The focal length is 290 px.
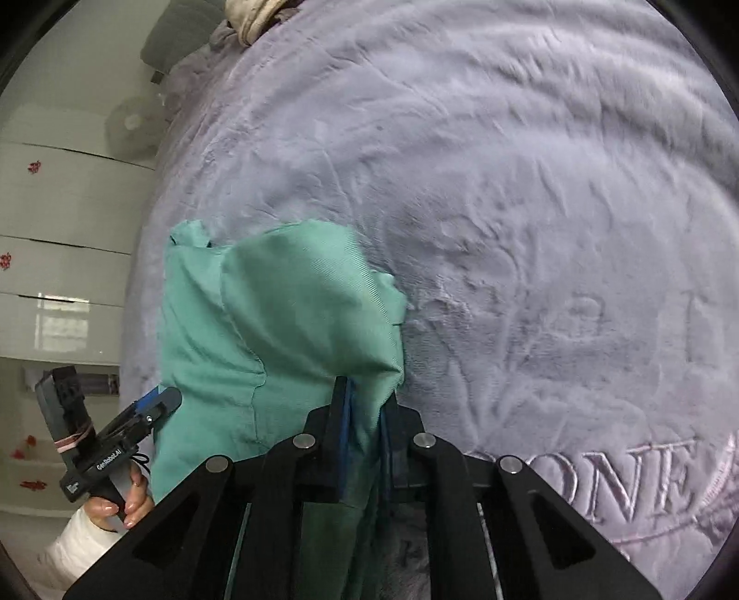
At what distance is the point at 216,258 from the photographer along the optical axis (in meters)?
0.171

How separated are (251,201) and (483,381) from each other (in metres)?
0.212

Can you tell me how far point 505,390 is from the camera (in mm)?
84

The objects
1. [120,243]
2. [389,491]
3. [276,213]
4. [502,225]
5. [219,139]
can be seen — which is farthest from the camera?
[120,243]

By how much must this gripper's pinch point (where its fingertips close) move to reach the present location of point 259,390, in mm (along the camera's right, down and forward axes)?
(-55, 4, 13)

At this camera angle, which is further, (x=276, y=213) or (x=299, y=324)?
(x=276, y=213)

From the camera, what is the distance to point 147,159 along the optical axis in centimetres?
136.4

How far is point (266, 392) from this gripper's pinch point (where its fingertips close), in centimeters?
5.2

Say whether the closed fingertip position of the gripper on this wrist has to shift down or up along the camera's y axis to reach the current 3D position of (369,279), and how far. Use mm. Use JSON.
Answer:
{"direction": "up", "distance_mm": 50}

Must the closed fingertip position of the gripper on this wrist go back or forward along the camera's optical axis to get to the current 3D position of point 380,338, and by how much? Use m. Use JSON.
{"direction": "back", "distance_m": 0.026}

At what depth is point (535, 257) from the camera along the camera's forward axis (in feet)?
0.264

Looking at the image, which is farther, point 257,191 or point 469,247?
point 257,191

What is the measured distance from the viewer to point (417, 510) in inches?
3.66

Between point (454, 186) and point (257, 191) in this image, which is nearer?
point (454, 186)

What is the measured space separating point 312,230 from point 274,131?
16.3 centimetres

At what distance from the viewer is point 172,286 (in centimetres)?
19.8

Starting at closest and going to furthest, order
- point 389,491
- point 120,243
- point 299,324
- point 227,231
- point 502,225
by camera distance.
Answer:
point 389,491, point 502,225, point 299,324, point 227,231, point 120,243

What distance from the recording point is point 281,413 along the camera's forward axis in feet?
0.426

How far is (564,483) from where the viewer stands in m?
0.063

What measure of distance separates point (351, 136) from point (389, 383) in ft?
0.439

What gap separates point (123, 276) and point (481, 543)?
203.1cm

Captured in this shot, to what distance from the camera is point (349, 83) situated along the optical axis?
0.147 metres

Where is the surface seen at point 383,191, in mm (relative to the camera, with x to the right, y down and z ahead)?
(10, -57, 124)

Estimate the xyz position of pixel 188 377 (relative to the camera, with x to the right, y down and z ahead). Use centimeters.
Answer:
(-11.9, 4.3, 16.8)

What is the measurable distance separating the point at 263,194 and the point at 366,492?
20.6 centimetres

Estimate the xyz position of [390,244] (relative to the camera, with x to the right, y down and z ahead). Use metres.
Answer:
(0.013, -0.030, 0.120)

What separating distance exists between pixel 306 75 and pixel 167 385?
0.296m
